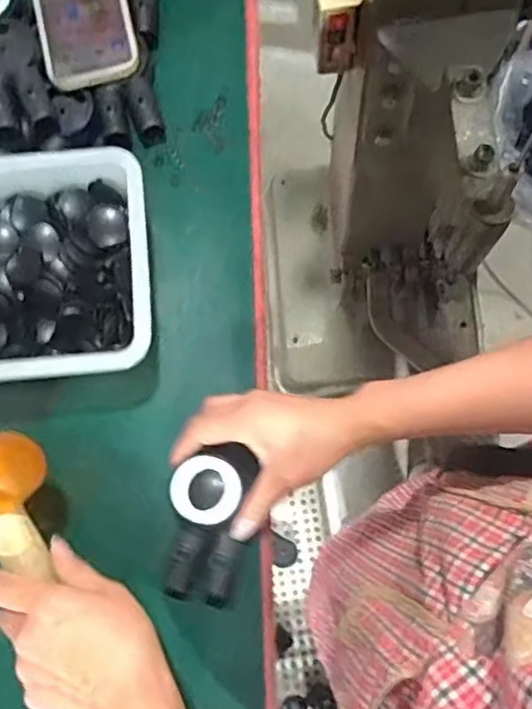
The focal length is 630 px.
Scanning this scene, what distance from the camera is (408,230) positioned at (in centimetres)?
123.7

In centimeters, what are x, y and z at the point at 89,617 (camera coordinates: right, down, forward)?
(-10.8, 16.4, 39.1)

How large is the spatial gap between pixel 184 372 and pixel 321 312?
2.709 feet

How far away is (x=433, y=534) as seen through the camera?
1.572 ft

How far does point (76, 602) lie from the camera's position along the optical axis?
1.307 ft

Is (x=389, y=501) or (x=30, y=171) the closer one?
(x=30, y=171)

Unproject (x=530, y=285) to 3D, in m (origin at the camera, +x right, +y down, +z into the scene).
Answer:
(0.589, -0.152, 1.385)

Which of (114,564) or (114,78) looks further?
(114,78)

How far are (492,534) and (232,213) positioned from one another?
1.110 ft

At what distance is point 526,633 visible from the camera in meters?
0.265

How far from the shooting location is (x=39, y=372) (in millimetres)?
469

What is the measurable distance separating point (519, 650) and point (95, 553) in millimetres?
354

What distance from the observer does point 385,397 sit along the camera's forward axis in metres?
0.442

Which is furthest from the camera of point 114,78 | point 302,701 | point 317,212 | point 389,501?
point 317,212

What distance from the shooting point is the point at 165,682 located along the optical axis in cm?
38.2

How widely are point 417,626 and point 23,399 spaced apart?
0.360m

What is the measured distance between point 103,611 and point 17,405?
0.691 feet

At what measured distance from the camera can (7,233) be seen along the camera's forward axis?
21.56 inches

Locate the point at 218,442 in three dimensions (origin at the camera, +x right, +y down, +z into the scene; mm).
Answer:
(-34, 64, 458)

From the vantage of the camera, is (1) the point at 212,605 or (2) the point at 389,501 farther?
(2) the point at 389,501

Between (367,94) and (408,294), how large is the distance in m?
0.575

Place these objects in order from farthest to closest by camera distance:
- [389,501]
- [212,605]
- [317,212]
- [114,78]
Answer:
[317,212], [389,501], [114,78], [212,605]

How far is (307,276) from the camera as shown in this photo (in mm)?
1374
